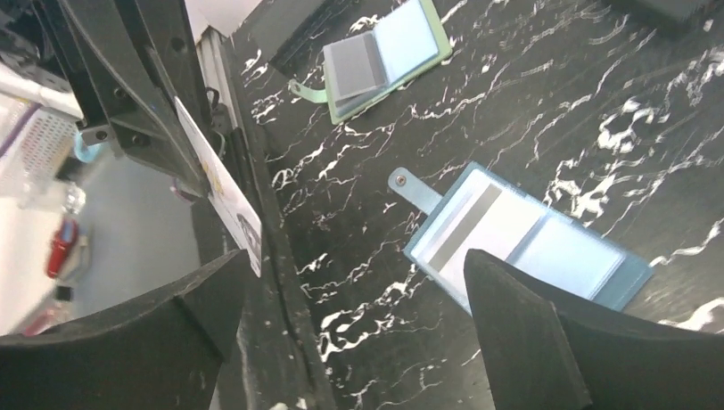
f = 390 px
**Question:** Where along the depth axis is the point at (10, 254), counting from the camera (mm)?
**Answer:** Maybe 929 mm.

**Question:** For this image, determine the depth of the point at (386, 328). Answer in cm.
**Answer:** Around 35.0 cm.

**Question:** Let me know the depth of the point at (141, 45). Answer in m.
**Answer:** About 0.201 m from the camera.

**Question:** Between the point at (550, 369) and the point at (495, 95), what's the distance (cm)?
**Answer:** My estimate is 32.3 cm.

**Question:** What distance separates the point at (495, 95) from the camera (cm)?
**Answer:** About 36.0 cm from the camera.

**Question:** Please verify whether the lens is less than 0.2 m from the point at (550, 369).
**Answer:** yes

